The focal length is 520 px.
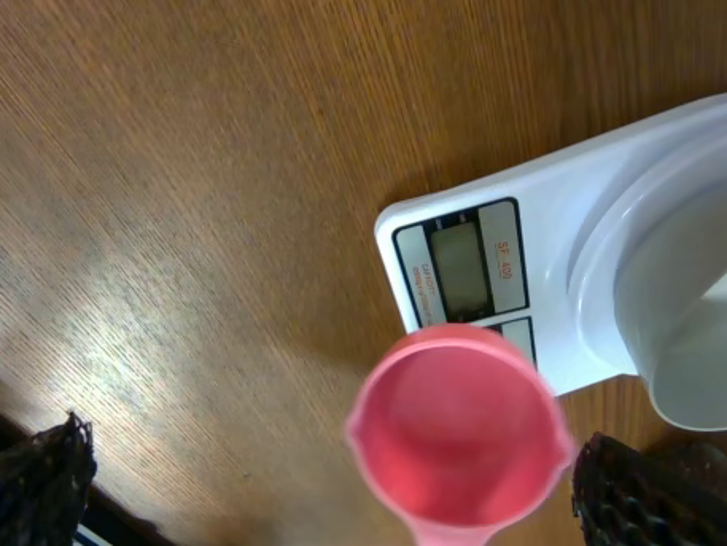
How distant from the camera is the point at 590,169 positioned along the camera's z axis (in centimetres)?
22.3

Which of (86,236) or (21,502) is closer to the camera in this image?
(21,502)

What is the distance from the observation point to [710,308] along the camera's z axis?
26.0cm

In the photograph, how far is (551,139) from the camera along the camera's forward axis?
236 millimetres

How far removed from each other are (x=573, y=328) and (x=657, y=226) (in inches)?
2.84

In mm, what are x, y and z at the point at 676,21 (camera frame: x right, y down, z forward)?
(129, -104, 217)

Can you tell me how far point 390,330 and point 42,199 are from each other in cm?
17.6

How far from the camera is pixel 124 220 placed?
0.216 m

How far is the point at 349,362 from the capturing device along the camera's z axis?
0.291 meters

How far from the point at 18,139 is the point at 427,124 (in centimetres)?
16.1

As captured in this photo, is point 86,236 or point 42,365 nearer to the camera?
point 86,236

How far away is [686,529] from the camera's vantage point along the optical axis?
70mm

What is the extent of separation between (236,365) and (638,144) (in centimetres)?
21.9

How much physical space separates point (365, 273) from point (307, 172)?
6.2cm

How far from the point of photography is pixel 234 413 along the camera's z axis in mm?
297

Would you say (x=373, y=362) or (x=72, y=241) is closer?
(x=72, y=241)

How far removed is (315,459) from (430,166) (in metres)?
0.208

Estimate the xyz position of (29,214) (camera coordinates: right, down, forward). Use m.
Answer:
(-0.138, -0.024, 0.206)

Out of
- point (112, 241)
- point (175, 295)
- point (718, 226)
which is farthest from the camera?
point (175, 295)

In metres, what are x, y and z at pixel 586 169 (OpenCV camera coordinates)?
(0.094, -0.044, 0.222)

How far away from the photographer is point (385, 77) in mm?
205

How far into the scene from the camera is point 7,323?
23.3cm

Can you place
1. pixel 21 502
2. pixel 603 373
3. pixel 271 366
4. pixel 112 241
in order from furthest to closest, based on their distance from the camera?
pixel 603 373 > pixel 271 366 > pixel 112 241 > pixel 21 502
